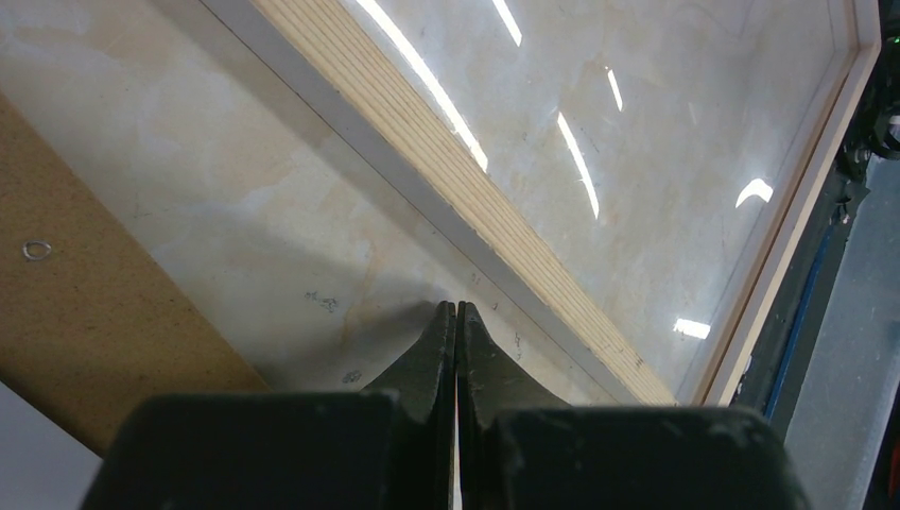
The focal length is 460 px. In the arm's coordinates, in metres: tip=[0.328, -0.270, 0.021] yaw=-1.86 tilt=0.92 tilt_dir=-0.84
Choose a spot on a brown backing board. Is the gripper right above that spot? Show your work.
Brown backing board: at (110, 342)
Where the gripper would land: (450, 312)
Error right in the image ≈ -0.090 m
Error up in the image ≈ 0.007 m (measured in the arm's xy plane; from this camera angle, the point appears below the landing spot)
Image right, in the arm's axes = (cos(yaw), sin(yaw)) = (cos(-1.86), sin(-1.86)) = (-0.285, -0.958)
Image up, in the arm's axes = (-sin(yaw), cos(yaw)) = (0.958, -0.285)
Move = error right × image right + error up × image up = -0.090 × (-0.285, -0.958) + 0.007 × (0.958, -0.285) = (0.032, 0.084) m
New position = tip + move = (0.328, -0.270) + (0.032, 0.084) = (0.360, -0.186) m
Length of the move = √(0.032² + 0.084²) = 0.090 m
Lined up (within 0.02 m)? 0.090 ≥ 0.02, so no
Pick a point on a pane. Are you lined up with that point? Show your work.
Pane: at (623, 105)
Where the gripper would land: (450, 312)
Error right in the image ≈ 0.089 m
Error up in the image ≈ 0.077 m
Image right, in the arm's axes = (cos(yaw), sin(yaw)) = (cos(-1.86), sin(-1.86)) = (-0.285, -0.958)
Image up, in the arm's axes = (-sin(yaw), cos(yaw)) = (0.958, -0.285)
Move = error right × image right + error up × image up = 0.089 × (-0.285, -0.958) + 0.077 × (0.958, -0.285) = (0.048, -0.107) m
New position = tip + move = (0.328, -0.270) + (0.048, -0.107) = (0.376, -0.377) m
Length of the move = √(0.048² + (-0.107)²) = 0.117 m
Lined up (within 0.02 m)? 0.117 ≥ 0.02, so no
